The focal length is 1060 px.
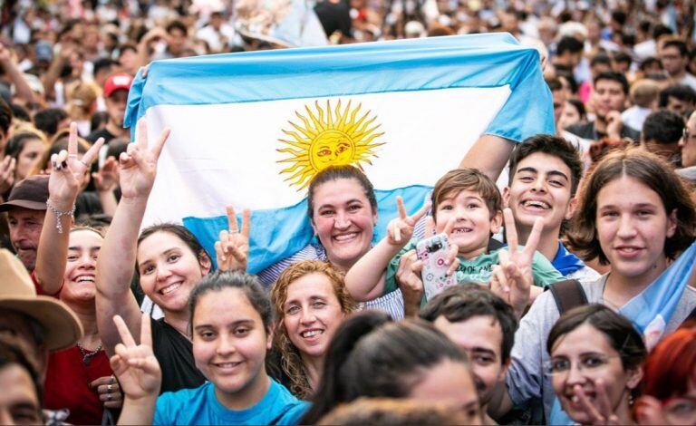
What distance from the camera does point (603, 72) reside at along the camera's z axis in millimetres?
10133

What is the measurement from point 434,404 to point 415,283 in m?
2.14

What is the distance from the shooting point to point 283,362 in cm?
455

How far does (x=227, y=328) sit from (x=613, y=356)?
4.53 feet

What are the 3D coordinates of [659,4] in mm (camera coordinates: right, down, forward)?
(5525, -3708, 18750)

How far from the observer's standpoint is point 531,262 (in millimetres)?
4219

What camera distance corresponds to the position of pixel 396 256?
4.82m

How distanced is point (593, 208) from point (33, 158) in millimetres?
4339

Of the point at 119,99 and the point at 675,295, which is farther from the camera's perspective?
the point at 119,99

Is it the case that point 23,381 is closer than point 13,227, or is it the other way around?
point 23,381

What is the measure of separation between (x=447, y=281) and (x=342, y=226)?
784 mm

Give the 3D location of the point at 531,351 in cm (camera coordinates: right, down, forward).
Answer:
(70, 53, 405)

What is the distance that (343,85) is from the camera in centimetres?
602

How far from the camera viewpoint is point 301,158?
19.1 ft

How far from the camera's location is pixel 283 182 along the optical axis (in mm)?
5809

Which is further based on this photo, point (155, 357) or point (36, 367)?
point (155, 357)

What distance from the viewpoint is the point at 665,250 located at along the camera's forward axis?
4293 mm

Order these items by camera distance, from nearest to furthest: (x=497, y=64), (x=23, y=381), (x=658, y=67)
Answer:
(x=23, y=381) < (x=497, y=64) < (x=658, y=67)

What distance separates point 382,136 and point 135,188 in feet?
6.63

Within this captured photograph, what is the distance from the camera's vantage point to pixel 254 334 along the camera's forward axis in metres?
3.90

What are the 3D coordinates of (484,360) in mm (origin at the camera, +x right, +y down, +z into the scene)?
(473, 511, 3666)

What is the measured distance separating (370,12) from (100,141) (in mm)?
16060

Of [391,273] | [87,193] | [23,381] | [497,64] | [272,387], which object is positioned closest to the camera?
[23,381]
